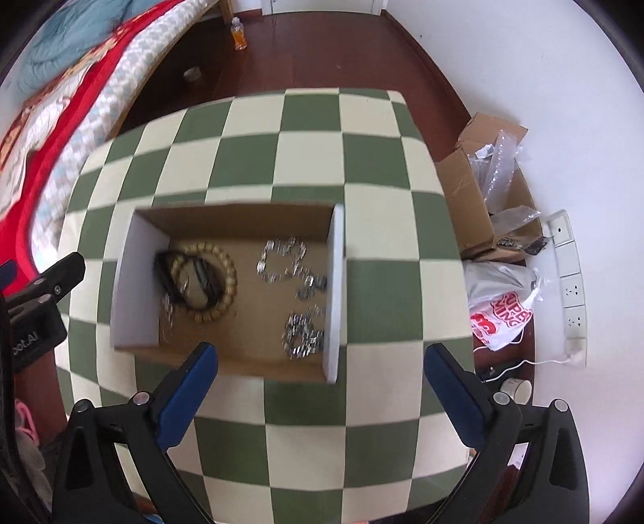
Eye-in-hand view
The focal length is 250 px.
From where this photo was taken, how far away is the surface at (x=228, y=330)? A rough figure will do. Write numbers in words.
Twenty-one centimetres.
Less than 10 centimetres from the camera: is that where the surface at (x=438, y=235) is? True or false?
False.
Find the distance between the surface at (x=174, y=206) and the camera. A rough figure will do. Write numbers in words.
Sixteen centimetres.
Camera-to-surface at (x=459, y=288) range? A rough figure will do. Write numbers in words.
Twenty-three centimetres.
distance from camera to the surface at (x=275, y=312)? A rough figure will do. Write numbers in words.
Twenty-two centimetres.
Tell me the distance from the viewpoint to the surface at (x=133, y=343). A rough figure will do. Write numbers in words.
Sixteen centimetres.
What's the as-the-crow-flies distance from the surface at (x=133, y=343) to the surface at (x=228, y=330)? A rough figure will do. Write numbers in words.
Nine centimetres.
